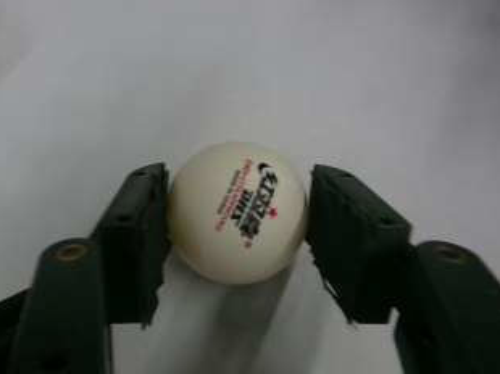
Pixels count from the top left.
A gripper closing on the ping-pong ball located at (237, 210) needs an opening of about 3 centimeters.
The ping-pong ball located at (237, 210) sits 8 centimeters from the camera.
